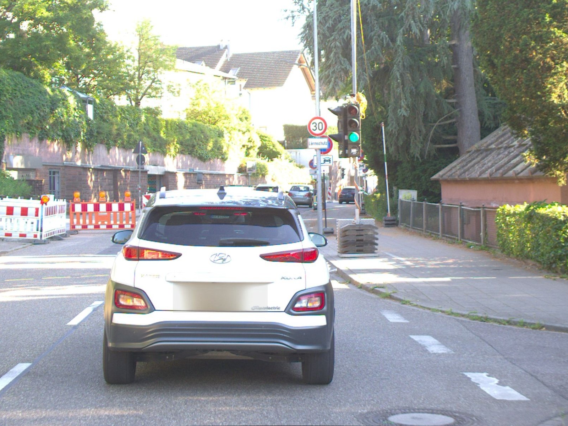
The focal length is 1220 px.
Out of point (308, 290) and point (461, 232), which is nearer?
point (308, 290)

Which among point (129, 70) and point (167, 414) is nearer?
point (167, 414)

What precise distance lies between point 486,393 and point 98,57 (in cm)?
5470

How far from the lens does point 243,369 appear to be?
9529 millimetres

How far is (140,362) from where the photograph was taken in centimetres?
875

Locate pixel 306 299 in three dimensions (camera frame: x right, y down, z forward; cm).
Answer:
(16, 62, 878)

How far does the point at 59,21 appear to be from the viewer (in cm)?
5499

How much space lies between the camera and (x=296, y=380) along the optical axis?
31.5ft

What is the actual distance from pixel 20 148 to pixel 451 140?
63.3 feet

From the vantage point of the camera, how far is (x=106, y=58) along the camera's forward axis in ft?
232

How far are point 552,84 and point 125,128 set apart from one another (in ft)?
166

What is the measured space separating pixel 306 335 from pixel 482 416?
53.5 inches

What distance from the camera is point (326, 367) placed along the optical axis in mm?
9064

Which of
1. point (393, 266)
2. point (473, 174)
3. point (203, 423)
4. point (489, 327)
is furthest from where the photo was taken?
point (473, 174)

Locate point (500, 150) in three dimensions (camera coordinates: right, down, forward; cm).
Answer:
(605, -174, 3404)

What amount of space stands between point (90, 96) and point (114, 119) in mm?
5638

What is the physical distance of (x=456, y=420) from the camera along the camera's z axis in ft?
27.6

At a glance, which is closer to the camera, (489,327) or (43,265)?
(489,327)

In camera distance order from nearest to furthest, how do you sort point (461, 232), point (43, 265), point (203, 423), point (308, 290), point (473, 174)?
point (203, 423)
point (308, 290)
point (43, 265)
point (461, 232)
point (473, 174)

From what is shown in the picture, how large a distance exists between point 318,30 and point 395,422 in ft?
104

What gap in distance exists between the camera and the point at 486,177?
31995mm

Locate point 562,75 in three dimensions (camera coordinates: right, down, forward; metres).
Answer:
(4.51, -2.21, 19.70)

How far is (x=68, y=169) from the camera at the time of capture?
188 ft
